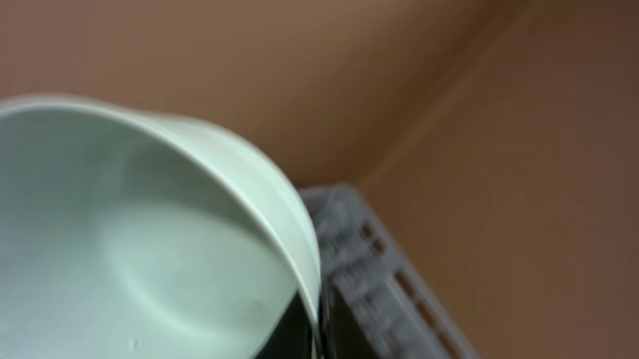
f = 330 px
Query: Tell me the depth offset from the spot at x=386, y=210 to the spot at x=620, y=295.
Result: Around -9.2 inches
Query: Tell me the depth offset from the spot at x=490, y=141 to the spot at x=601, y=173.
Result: Around -3.6 inches
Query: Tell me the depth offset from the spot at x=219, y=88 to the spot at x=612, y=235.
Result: Around 3.9 inches
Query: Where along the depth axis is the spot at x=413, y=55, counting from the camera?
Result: Around 18.1 inches
